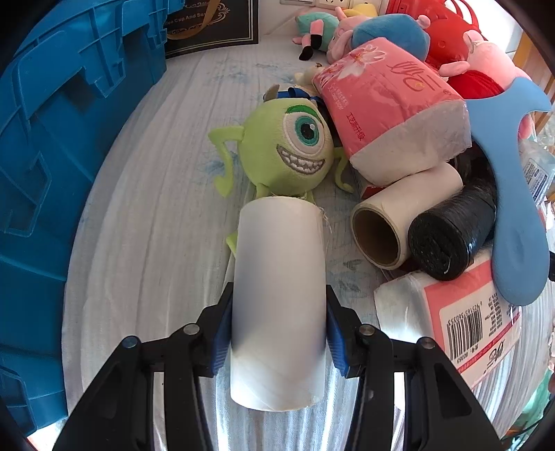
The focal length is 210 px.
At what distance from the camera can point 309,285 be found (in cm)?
9.2

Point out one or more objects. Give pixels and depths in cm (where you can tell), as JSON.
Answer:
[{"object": "brown core", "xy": [399, 222], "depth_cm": 9.9}, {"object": "black box", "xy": [212, 24]}, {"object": "red bag", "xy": [447, 24]}, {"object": "blue hanger", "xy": [510, 194]}, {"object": "green one-eyed plush", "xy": [287, 145], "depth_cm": 11.9}, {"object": "white paper roll", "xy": [279, 298], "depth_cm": 8.7}]

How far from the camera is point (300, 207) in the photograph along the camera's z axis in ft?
0.349

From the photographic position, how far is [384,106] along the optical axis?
0.099 metres

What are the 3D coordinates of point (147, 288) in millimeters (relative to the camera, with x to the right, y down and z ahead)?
(-85, 36, 120)

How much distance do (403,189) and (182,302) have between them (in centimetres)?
15.1

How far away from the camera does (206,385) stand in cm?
9.7

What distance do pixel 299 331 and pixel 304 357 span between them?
0.012 meters

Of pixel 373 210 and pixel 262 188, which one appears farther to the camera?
pixel 262 188

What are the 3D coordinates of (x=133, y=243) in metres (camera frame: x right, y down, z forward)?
(-0.106, 0.007, 0.132)

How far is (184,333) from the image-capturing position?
6.9 centimetres

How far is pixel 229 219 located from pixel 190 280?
0.049m

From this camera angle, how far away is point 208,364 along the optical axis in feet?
0.198

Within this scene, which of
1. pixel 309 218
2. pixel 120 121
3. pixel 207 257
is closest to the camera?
pixel 309 218

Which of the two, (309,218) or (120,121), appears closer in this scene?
(309,218)

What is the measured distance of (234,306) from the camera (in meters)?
0.095

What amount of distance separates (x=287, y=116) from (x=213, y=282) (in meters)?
0.112

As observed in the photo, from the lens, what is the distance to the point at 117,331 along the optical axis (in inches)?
4.07
